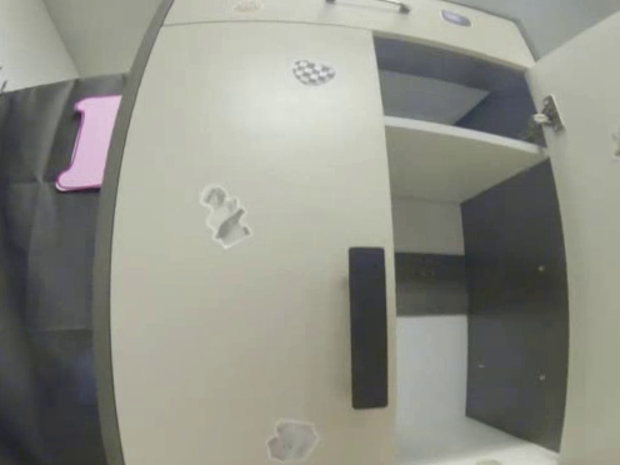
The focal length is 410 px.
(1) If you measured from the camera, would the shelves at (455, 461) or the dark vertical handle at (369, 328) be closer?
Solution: The dark vertical handle is closer.
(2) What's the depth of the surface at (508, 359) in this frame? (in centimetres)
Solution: It's 54.0 centimetres away.
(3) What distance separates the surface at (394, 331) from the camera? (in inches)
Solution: 13.3 inches, roughly.
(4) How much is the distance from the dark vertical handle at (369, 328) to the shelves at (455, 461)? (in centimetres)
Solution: Roughly 30.8 centimetres.
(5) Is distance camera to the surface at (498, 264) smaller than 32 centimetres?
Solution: No.
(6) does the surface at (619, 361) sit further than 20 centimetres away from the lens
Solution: Yes.
